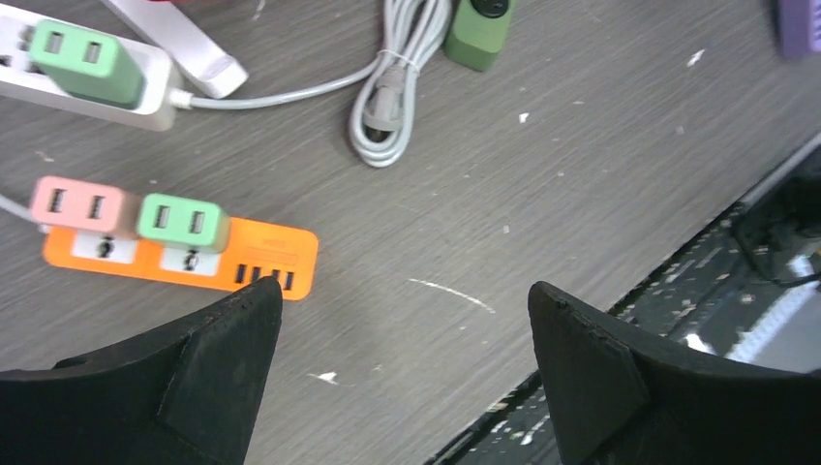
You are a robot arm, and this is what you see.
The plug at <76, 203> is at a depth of 0.21 m.
